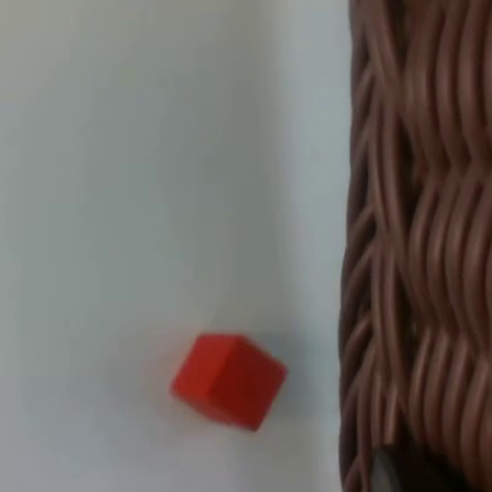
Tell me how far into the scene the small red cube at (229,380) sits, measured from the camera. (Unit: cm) 30.4 centimetres
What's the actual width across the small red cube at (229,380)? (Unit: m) 0.043 metres
